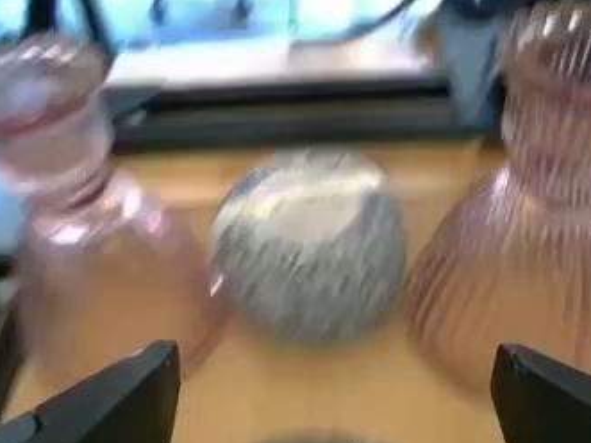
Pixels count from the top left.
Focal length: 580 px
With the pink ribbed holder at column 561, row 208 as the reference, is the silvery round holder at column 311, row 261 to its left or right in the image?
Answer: left
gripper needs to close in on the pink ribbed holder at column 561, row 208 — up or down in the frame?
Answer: up
